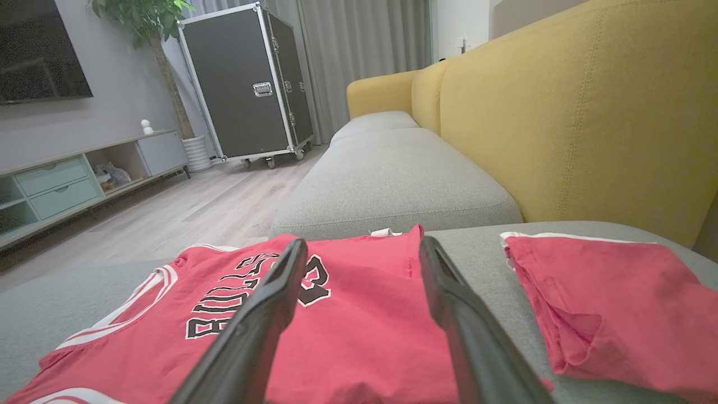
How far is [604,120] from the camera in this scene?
1.393ft

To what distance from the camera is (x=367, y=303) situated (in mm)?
256

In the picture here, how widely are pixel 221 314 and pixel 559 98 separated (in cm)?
60.1

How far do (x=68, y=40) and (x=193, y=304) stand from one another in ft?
9.895

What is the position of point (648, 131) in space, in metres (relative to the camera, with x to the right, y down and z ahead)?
(0.458, -0.149, 0.417)

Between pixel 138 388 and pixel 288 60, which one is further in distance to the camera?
pixel 288 60

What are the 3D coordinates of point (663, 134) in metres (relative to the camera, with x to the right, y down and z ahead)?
(0.484, -0.144, 0.416)

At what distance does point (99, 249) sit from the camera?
150.1 centimetres

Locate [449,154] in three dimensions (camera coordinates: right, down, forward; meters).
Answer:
(0.287, -0.226, 0.880)

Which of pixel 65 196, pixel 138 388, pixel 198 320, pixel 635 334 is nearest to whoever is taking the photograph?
pixel 635 334

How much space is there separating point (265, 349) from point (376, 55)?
3.641 meters

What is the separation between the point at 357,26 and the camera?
302.3 centimetres

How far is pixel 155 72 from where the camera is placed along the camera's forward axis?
2.828 metres

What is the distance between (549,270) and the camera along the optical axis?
0.750 ft

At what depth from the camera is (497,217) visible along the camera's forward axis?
57.1cm

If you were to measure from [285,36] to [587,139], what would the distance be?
2956 millimetres

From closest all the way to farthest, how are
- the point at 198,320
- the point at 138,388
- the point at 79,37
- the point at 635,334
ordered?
the point at 635,334, the point at 138,388, the point at 198,320, the point at 79,37

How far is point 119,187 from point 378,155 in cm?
227.1

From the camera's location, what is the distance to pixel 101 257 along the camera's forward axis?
1.402m

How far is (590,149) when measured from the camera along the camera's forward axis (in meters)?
0.450

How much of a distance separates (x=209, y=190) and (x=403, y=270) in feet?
7.817

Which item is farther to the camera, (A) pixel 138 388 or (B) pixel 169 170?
(B) pixel 169 170

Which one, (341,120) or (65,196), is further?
(341,120)
